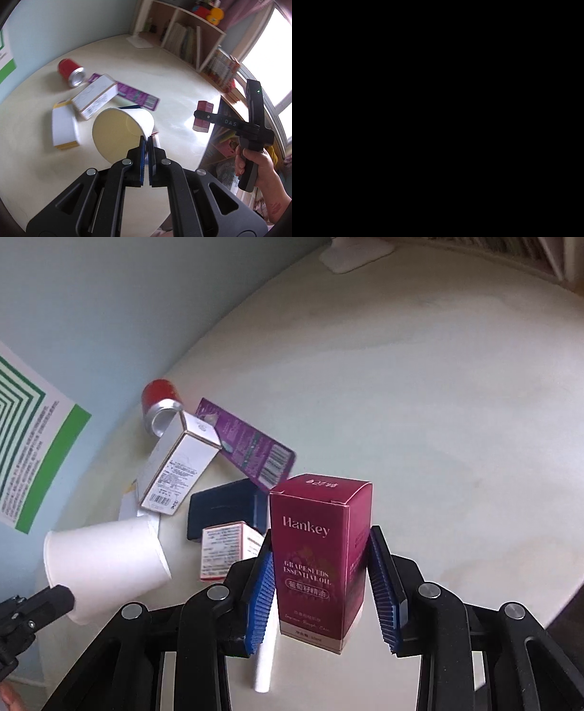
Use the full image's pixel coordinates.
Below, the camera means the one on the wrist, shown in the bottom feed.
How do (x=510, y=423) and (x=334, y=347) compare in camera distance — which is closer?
(x=510, y=423)

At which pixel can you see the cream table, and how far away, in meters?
(463,394), 0.208 meters

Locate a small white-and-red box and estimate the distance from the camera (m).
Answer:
[224, 548], 0.213 m

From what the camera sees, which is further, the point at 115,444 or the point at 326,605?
the point at 115,444

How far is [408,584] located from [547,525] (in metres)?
0.143

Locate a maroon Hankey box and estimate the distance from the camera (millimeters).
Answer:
(319, 560), 94 millimeters

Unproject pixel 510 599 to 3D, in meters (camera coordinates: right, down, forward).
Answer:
(0.133, 0.081, 0.133)

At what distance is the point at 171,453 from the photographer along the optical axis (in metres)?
0.284

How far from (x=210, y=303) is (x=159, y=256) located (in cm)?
15.5

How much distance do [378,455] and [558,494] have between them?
0.477ft

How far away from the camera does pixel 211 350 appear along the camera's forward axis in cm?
48.2

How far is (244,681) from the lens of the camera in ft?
0.645

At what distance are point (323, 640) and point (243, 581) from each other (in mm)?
42

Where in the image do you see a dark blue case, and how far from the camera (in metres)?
(224, 507), 0.260 metres

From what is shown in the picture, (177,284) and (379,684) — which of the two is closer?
(379,684)

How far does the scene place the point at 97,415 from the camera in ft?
1.776

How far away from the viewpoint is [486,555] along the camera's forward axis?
0.153 meters

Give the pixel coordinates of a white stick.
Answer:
[265,665]

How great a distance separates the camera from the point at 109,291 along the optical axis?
1.285 feet

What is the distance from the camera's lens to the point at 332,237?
1.352ft

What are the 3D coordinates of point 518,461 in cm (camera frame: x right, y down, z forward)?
(16.0, -0.8, 16.3)

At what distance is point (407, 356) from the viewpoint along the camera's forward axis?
0.255 m
